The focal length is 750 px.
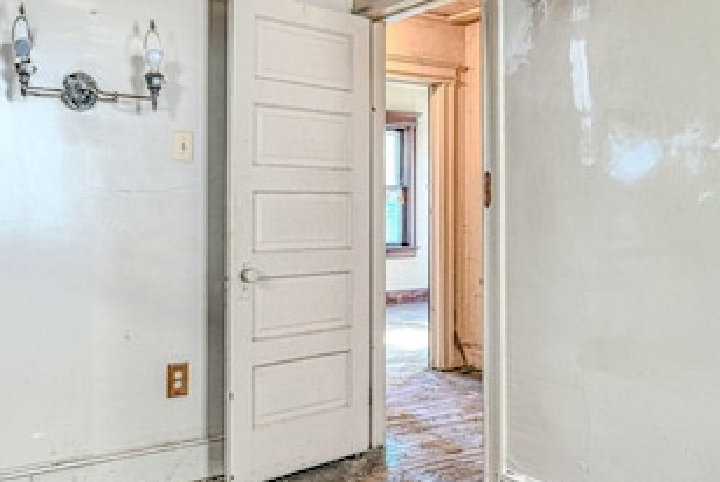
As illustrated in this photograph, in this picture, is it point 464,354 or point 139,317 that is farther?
point 464,354

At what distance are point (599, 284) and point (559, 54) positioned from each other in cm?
74

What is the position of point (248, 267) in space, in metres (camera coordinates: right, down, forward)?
(-0.43, 0.10, 2.84)

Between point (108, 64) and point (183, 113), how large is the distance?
339 millimetres

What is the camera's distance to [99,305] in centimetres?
269

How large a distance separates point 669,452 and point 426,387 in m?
2.46

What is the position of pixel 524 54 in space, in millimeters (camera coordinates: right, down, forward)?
(555, -634, 2538)

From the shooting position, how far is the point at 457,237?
5059 millimetres

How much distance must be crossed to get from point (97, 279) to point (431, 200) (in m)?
2.83

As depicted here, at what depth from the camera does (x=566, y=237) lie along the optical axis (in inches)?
96.2

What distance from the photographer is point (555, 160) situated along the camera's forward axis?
2.46 m

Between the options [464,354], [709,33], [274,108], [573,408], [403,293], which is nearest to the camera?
[709,33]

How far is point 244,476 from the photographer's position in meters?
2.86

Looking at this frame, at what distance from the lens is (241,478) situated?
2847mm

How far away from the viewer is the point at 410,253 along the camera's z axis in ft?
27.4

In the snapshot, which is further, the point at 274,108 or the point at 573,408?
the point at 274,108

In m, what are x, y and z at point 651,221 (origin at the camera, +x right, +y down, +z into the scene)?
(0.83, -0.06, 2.21)

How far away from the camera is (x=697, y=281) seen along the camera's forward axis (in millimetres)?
2107

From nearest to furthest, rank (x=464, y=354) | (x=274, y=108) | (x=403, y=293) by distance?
1. (x=274, y=108)
2. (x=464, y=354)
3. (x=403, y=293)

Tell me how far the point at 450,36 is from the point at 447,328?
1.97m

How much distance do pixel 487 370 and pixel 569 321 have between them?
40cm

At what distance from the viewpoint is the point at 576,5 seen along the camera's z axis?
93.2 inches
